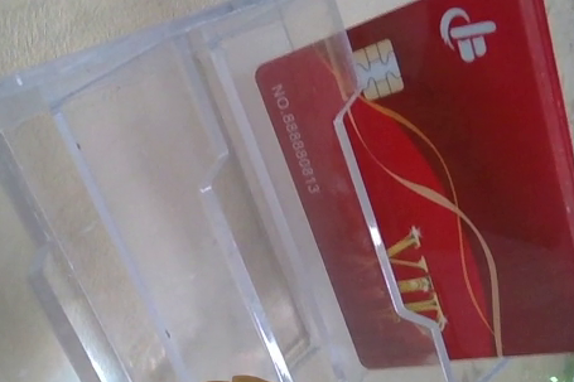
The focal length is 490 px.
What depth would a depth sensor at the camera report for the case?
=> ~12.3cm
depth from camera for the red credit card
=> ~9.9cm
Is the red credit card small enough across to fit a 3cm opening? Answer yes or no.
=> No
